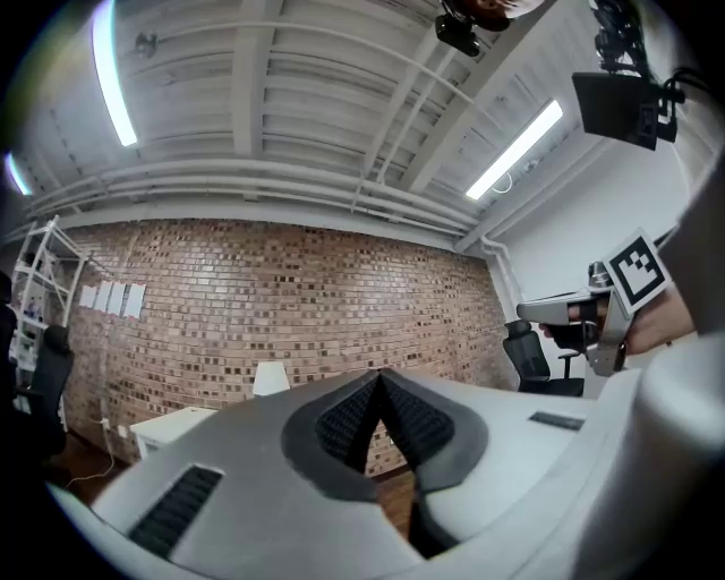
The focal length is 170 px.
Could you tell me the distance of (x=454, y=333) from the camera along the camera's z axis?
1.72 m

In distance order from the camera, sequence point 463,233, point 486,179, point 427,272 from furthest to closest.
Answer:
point 463,233, point 427,272, point 486,179

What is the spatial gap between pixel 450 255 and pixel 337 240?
5.108ft

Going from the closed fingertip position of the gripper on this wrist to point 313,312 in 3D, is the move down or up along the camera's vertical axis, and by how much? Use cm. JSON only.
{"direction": "down", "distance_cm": 15.0}

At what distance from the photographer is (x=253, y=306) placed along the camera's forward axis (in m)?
1.11

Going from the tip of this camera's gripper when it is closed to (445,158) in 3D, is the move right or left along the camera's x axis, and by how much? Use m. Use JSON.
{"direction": "right", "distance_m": 0.652}

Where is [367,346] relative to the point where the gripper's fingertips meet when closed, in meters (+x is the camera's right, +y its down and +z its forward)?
(-0.048, 0.432, 1.220)

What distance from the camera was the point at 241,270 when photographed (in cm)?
116.1

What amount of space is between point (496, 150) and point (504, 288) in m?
1.96

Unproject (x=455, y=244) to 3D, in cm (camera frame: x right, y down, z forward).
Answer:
(120.6, -60.7, 230.0)

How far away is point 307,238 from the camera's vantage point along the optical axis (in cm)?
149.8

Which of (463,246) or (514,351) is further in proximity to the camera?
(463,246)

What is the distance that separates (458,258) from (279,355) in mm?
2403

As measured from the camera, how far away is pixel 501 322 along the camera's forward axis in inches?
85.38

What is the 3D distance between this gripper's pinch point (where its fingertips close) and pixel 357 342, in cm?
127.2

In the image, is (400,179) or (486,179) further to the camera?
(400,179)

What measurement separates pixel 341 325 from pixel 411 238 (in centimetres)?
136.7

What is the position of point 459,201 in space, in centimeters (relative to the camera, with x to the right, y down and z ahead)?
(120.7, -118.5, 209.3)

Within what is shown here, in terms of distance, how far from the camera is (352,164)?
1.53 meters

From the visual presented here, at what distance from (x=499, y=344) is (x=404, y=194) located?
2257 mm

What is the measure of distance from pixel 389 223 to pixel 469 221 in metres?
1.04

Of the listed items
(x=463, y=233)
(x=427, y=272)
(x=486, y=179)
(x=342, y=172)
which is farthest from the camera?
(x=463, y=233)

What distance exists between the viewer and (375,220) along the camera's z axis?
1.92 meters

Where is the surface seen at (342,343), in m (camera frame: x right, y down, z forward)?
(-0.230, 0.446, 1.263)

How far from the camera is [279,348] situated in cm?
107.6

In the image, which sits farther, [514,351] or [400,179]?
[400,179]

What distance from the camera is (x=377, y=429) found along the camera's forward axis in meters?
1.08
